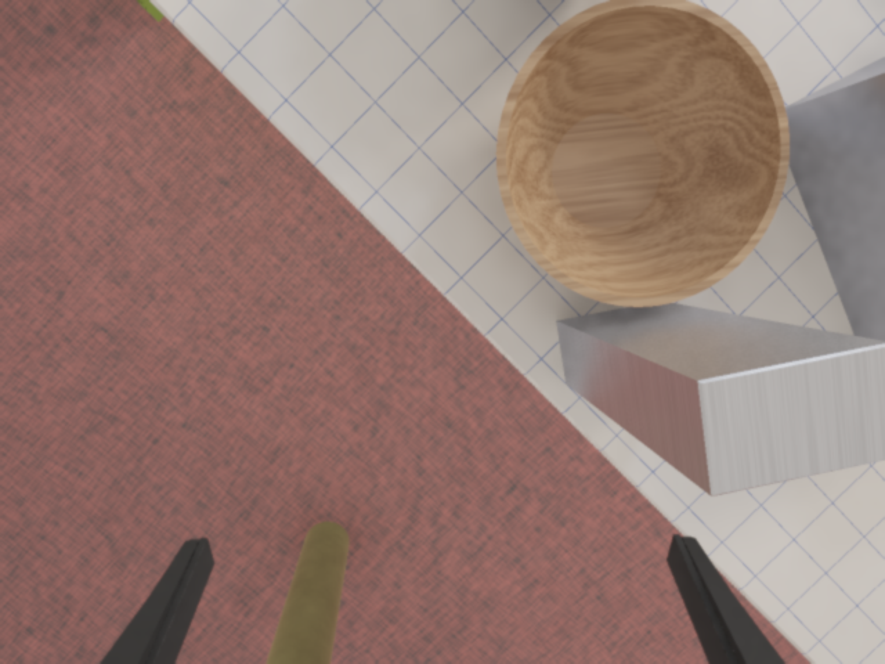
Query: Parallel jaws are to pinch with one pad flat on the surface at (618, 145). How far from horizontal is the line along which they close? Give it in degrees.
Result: 90°.
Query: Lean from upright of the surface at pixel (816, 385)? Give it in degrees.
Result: 90°.
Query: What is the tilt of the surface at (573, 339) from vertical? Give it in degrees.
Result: 0°.
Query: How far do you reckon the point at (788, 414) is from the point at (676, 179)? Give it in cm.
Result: 18.0 cm.
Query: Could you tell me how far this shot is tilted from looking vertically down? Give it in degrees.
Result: 9°.
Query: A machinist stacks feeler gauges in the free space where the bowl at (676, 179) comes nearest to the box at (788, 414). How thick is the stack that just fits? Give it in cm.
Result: 0.7 cm.
